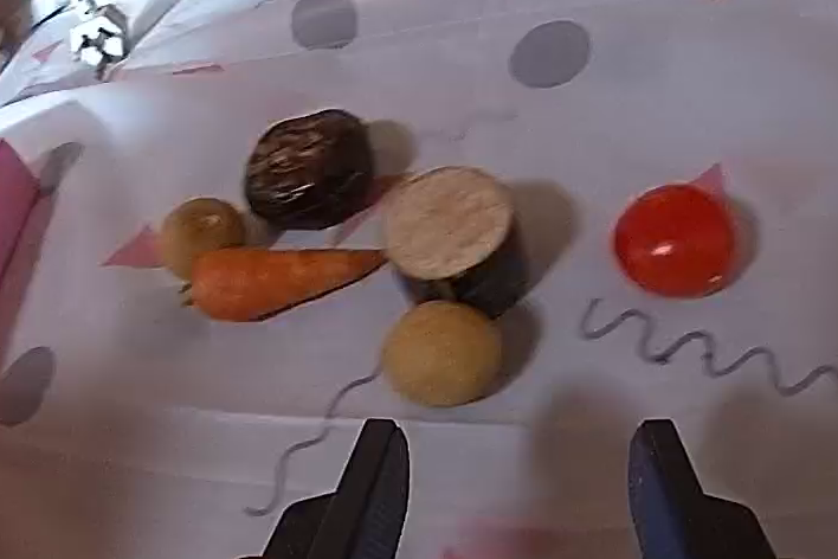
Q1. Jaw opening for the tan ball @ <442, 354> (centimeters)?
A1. ~2.8 cm

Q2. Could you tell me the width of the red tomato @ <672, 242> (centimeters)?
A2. ~3.2 cm

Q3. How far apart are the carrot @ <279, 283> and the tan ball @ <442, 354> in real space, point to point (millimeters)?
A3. ~61 mm

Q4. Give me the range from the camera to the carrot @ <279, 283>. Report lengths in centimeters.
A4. ~19.6 cm

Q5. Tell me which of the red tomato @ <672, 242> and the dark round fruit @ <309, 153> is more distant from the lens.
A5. The dark round fruit

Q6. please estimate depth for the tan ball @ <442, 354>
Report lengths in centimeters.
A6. ~16.3 cm

